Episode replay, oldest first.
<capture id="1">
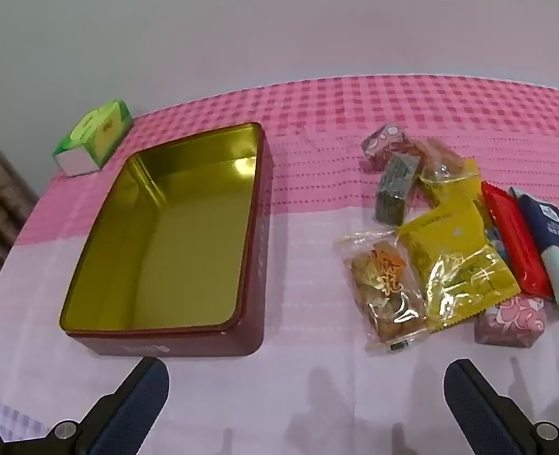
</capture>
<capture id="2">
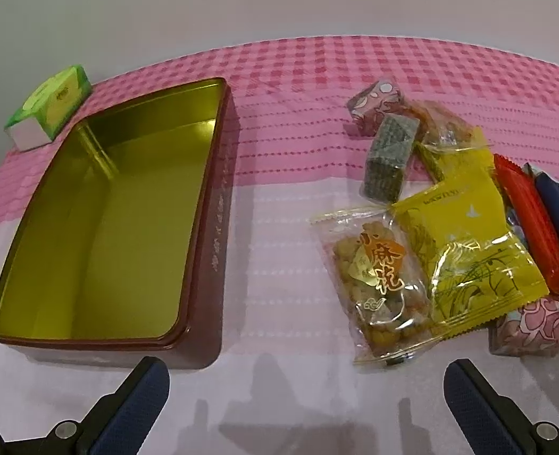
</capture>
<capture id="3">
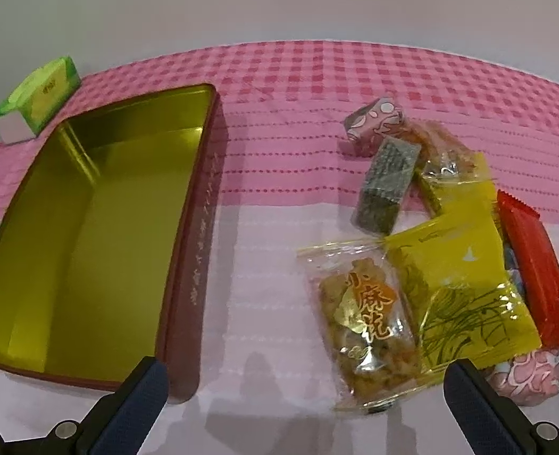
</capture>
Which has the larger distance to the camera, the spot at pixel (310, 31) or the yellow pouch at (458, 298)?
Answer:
The spot at pixel (310, 31)
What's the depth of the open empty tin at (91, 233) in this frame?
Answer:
0.234 metres
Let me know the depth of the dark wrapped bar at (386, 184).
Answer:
0.189 metres
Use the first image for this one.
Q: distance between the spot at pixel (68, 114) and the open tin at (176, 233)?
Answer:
0.514 metres
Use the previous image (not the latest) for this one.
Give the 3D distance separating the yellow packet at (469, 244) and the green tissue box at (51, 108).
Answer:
0.523 metres
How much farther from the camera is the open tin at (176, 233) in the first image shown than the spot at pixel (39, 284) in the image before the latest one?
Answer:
0.108 metres
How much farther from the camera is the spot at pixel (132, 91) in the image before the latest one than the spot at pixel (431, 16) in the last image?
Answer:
0.074 metres
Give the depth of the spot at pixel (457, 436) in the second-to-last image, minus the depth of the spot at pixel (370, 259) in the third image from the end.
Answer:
-0.109 metres
